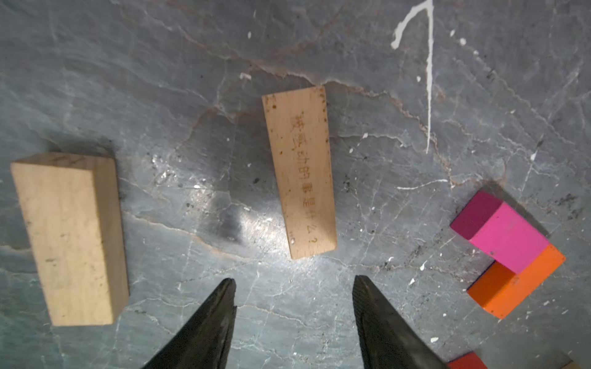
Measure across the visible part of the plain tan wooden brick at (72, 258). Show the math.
Real size ≈ 7.6 cm
Edges: (61, 153), (79, 325)
Size in pixels = sqrt((79 - 61)^2 + (325 - 153)^2) = 173 px
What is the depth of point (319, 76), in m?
0.09
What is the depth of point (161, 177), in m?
0.10
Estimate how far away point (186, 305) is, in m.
0.12
